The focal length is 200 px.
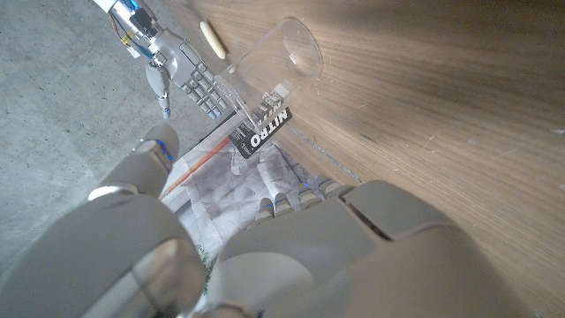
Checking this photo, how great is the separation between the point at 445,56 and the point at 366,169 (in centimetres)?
19.9

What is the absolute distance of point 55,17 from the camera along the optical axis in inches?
24.78

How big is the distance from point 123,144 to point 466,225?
1.156 meters

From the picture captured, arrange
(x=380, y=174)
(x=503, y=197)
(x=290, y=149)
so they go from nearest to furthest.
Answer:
(x=503, y=197)
(x=380, y=174)
(x=290, y=149)

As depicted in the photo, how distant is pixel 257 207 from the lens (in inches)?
29.06

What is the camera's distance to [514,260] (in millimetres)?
178

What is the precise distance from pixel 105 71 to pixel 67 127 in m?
0.257

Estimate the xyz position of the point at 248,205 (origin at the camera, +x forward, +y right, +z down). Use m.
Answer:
(0.754, -0.113, 0.146)

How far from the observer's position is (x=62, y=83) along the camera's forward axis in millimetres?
708

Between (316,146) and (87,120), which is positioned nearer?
(316,146)

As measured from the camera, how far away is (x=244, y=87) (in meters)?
0.193

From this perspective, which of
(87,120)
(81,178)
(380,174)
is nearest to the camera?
(380,174)

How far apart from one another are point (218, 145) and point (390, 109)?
87.0cm

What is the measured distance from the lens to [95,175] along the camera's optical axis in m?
0.910

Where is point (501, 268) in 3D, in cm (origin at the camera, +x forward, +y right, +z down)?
(19.8, 22.4, 9.6)

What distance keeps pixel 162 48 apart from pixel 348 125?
1.344 feet

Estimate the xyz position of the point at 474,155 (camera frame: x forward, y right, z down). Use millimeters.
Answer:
(140, 139, -5)

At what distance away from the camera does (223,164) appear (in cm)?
87.9

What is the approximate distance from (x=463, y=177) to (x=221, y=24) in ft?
1.437

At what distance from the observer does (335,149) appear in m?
0.347

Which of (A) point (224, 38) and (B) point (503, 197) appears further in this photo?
(A) point (224, 38)

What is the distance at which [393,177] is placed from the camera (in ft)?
0.820

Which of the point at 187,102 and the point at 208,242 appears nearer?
the point at 208,242
